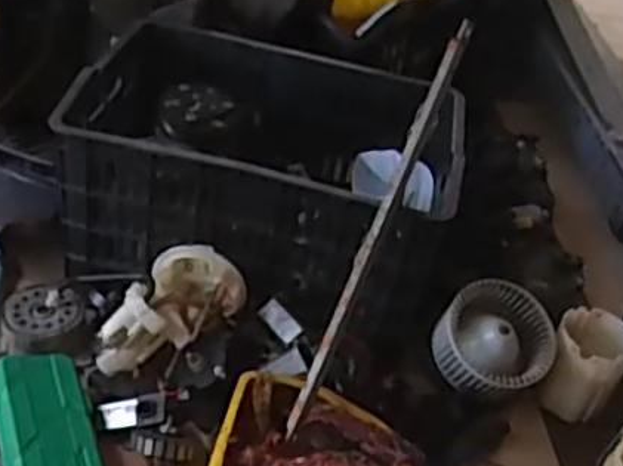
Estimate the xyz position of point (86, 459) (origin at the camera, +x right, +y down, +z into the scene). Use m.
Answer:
(-0.243, 0.245, 0.934)

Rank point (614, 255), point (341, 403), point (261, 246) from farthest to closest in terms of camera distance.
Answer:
point (614, 255)
point (261, 246)
point (341, 403)

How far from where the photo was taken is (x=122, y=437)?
39.86 inches

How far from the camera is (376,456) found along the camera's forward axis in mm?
909

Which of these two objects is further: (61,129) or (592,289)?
(592,289)

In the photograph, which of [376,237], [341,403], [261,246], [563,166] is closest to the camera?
[376,237]

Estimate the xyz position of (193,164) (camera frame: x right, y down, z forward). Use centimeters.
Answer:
(-14.4, -8.3, 105.2)

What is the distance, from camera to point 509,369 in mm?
1106

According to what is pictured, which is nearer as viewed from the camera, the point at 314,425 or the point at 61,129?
the point at 314,425

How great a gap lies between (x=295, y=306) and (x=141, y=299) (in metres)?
0.204

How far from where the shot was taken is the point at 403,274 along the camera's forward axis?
3.496ft

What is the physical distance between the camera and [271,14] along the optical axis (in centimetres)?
142.6

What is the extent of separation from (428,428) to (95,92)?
62.3 centimetres

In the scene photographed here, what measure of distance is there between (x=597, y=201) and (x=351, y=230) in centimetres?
73.4

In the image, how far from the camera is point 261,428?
954 mm

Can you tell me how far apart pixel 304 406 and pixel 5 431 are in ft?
1.088

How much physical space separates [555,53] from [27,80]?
1.120 meters

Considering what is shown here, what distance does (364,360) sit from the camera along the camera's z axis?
109.0 centimetres

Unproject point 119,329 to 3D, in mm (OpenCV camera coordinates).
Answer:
(-227, 114, 1024)

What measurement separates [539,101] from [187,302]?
107.5 centimetres

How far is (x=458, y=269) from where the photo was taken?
1.187 meters

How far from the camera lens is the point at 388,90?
51.25 inches

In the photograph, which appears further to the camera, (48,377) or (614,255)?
(614,255)
